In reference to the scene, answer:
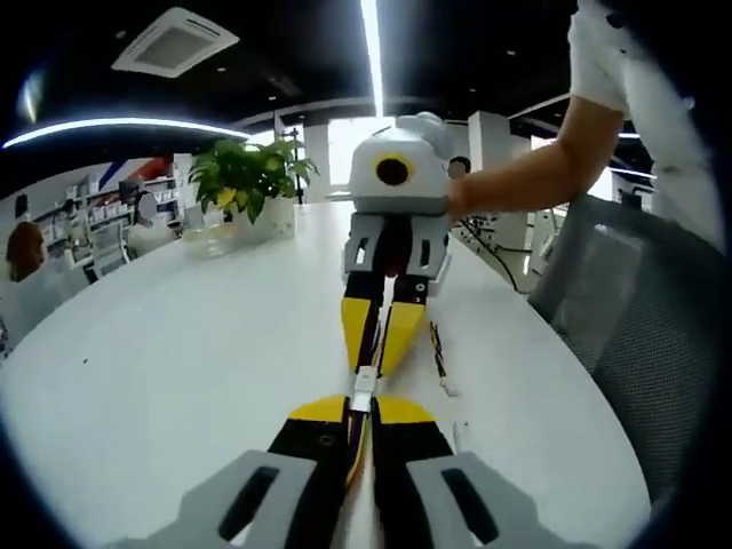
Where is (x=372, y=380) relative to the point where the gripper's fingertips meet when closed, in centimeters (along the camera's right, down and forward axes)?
(0.8, 0.4, 0.7)

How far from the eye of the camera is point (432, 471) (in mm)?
49

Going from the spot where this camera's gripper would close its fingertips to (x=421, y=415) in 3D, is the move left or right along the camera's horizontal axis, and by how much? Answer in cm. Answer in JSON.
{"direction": "right", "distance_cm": 2.6}

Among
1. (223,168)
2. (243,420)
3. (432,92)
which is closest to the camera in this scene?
(243,420)

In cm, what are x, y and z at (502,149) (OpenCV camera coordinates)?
(285.4, -277.8, 377.8)

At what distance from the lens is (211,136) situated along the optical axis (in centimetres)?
435.9

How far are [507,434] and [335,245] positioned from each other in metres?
0.506

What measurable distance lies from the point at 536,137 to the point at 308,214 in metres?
6.148

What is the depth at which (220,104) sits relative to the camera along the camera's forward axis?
316.2 centimetres

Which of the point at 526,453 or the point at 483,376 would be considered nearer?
the point at 526,453

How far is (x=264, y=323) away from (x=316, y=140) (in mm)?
5951

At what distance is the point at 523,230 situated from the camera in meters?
3.240

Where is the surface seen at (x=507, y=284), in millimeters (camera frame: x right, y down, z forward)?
(226, -1, 333)

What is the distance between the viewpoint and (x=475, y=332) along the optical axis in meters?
0.229

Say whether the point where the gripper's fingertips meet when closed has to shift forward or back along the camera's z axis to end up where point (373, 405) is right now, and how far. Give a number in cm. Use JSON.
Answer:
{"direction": "back", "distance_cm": 2.1}

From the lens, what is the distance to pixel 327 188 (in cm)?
532.1

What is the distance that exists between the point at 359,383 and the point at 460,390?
8.7cm

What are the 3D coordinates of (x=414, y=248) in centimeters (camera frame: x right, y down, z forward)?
(3.8, -2.7, 17.7)

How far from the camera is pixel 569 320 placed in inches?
8.40

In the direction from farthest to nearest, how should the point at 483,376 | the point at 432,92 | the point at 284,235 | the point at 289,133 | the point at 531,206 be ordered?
the point at 432,92 > the point at 289,133 > the point at 284,235 > the point at 531,206 > the point at 483,376

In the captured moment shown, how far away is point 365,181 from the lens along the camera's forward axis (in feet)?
0.563

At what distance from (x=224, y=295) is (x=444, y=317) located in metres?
0.312

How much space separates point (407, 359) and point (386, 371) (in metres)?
0.067

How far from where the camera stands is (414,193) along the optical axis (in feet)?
0.554

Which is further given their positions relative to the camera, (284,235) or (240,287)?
(284,235)

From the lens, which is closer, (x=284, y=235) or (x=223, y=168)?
(x=223, y=168)

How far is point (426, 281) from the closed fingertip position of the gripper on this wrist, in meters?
0.077
